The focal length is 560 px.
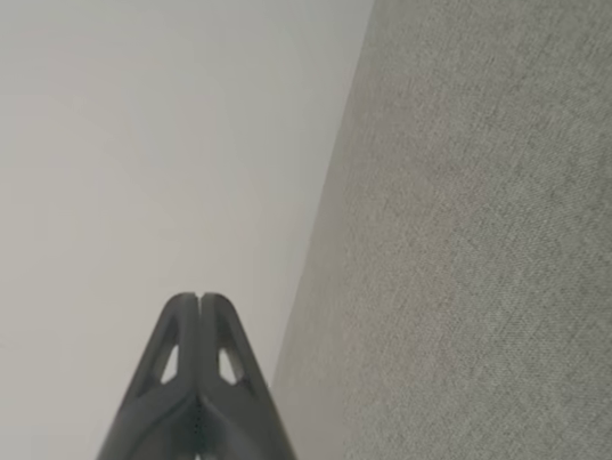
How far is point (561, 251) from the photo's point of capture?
182 mm

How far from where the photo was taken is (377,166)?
31.6 centimetres

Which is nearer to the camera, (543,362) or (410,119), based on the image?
(543,362)

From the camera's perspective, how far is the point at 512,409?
200 millimetres

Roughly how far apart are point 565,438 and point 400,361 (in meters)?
0.098

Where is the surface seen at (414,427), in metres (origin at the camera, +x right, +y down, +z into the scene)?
(0.045, 0.085, 0.257)

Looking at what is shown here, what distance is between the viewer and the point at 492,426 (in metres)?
0.209

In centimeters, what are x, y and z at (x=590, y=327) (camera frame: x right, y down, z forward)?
(7.6, 2.6, 17.1)

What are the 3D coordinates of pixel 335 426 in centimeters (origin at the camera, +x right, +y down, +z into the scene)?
(1.7, 11.9, 35.5)

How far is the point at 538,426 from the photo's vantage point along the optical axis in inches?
7.42

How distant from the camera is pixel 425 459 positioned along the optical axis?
25.0 cm

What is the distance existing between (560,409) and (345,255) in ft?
0.605

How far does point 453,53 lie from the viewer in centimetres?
24.4

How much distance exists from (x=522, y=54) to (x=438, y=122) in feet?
0.177

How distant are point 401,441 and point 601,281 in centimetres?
13.5

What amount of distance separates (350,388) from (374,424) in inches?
1.44

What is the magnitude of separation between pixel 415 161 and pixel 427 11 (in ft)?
0.225

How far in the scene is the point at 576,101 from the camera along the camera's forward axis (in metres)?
0.178

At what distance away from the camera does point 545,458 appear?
18.6 cm
